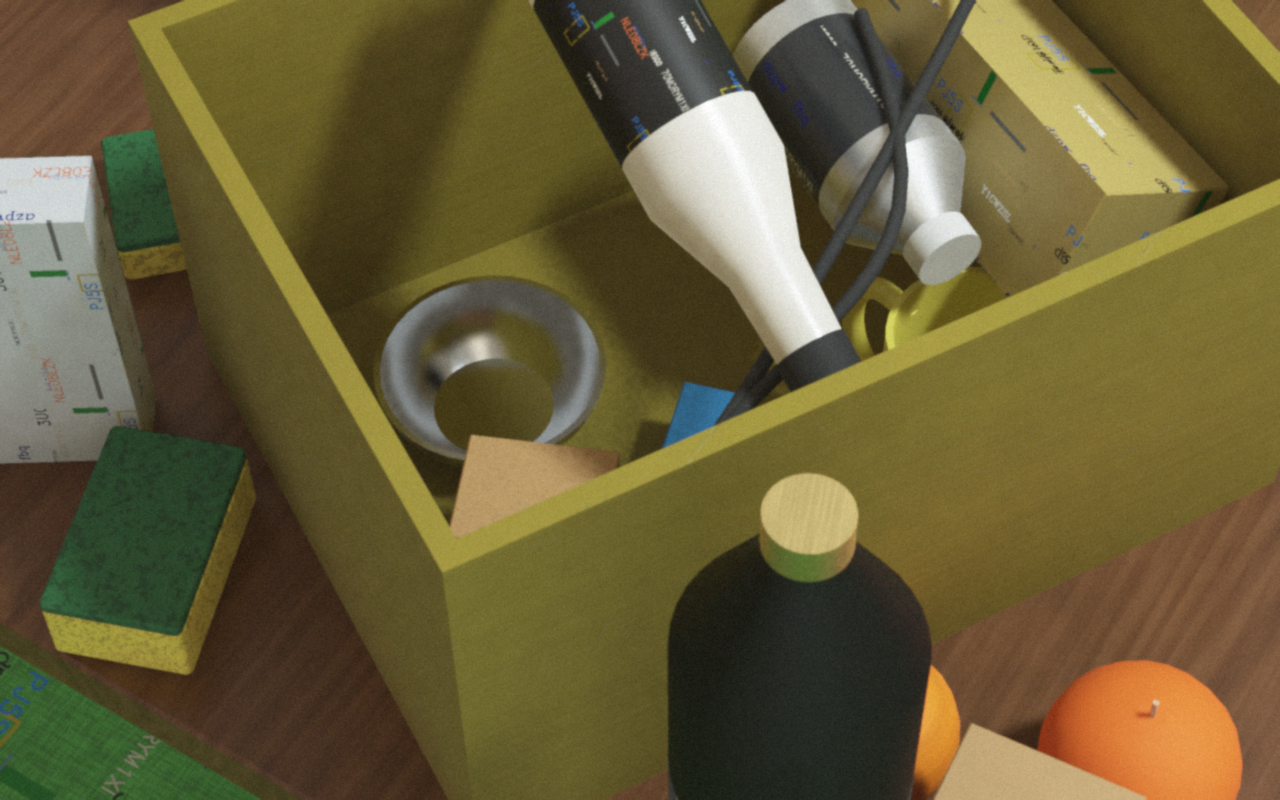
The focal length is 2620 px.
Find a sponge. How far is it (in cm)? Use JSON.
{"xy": [149, 550], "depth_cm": 112.9}
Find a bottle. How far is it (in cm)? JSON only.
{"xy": [702, 162], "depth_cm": 100.5}
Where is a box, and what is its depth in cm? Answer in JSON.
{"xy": [1046, 137], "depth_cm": 108.0}
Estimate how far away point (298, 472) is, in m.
1.125
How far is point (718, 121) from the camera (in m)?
1.008
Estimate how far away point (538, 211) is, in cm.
127.0
